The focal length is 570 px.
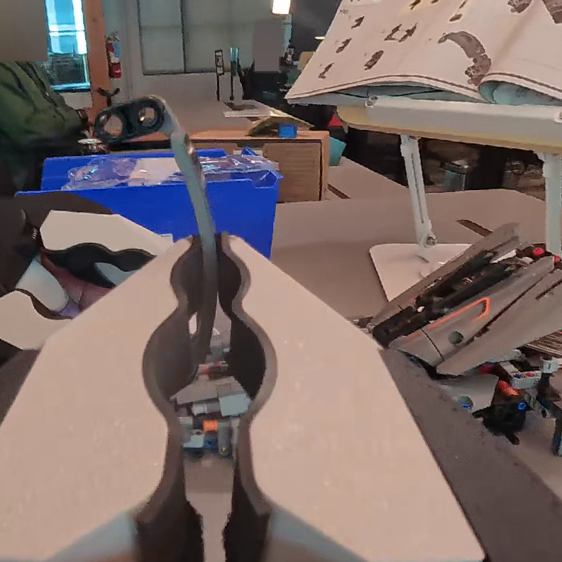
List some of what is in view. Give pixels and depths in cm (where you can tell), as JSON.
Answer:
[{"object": "small sub-assembly", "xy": [208, 410], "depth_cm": 32.9}, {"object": "thin grey curved strip", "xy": [194, 196]}, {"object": "book stand", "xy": [481, 123], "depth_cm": 51.0}]

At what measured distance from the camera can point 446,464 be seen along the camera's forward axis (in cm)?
7.8

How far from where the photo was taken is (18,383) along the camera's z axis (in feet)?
0.268

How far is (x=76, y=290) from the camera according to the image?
321 mm

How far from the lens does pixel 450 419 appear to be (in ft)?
0.281

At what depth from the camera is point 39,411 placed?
0.256 ft

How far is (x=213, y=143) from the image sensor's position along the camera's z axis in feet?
3.803

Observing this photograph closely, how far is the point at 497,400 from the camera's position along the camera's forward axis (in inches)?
14.67

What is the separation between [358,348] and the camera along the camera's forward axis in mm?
98
